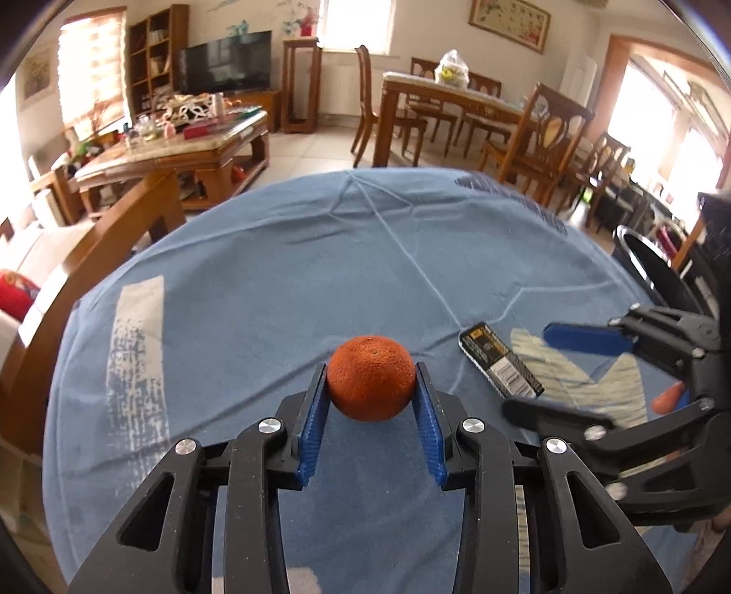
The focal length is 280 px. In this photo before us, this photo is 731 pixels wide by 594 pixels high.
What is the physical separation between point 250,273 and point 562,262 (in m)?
0.279

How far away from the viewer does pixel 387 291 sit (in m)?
0.177

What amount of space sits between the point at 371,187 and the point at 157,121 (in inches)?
91.36

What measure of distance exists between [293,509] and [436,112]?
2.992m

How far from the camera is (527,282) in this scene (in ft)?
0.665

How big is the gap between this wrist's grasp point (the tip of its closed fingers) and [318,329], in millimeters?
41

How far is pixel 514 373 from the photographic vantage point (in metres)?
0.142

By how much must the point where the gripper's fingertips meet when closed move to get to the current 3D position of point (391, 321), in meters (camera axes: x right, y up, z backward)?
(0.015, 0.026, -0.031)

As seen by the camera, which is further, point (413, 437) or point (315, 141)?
point (315, 141)

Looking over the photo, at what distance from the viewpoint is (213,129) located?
1.281 m

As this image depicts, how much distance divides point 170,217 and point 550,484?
1.007 meters

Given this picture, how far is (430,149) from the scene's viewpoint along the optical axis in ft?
8.362

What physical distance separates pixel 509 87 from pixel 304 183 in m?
3.586

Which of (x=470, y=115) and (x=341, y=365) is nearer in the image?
(x=341, y=365)

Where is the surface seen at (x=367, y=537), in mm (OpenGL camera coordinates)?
(0, -93, -86)

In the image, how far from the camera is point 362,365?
0.349 ft

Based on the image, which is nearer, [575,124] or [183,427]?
[183,427]

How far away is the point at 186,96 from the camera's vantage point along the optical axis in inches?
53.38

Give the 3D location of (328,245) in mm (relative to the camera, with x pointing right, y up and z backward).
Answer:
(-28, 44, -199)

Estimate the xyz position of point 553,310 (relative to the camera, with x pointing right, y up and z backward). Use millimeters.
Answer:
(147, -3, -187)

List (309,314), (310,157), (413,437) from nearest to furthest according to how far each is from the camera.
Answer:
(413,437) → (309,314) → (310,157)

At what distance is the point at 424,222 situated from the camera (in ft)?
0.770

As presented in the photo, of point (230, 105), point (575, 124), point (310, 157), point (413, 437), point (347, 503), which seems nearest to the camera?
point (347, 503)

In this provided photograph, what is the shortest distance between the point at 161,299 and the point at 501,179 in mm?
1836

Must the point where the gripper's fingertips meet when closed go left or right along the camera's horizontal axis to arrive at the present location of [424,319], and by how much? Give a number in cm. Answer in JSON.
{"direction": "right", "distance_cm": 3.5}

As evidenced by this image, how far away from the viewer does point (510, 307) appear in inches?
7.17

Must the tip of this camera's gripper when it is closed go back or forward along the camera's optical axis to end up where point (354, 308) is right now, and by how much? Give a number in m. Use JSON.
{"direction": "forward", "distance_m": 0.034}
